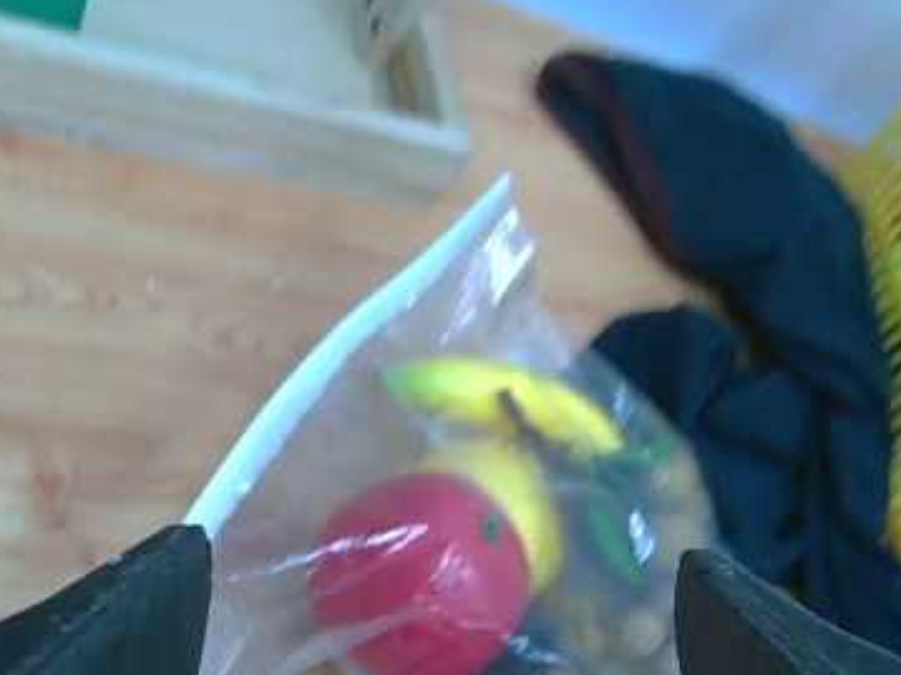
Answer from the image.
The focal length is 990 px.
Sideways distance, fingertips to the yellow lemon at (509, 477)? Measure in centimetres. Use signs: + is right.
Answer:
2.3
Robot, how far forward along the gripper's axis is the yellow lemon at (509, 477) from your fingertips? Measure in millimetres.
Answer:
155
